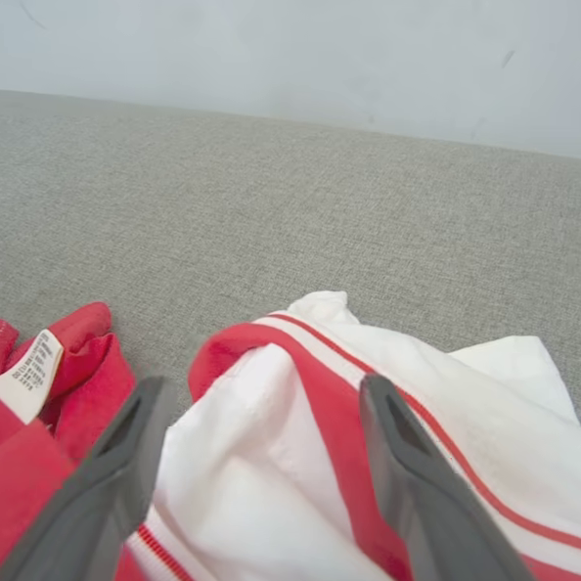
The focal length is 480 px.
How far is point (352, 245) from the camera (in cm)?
23.7
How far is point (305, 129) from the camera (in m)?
0.343
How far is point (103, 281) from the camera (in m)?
0.243
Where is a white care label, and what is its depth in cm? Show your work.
Position in the image: (21, 387)
Endpoints: (6, 405), (63, 348)
Apparent size = sqrt((63 - 6)^2 + (405 - 348)^2) = 81 px
Physical size: about 2.8 cm
Depth = focal length * physical size / apparent size = 480 * 2.8 / 81 = 16.6 cm
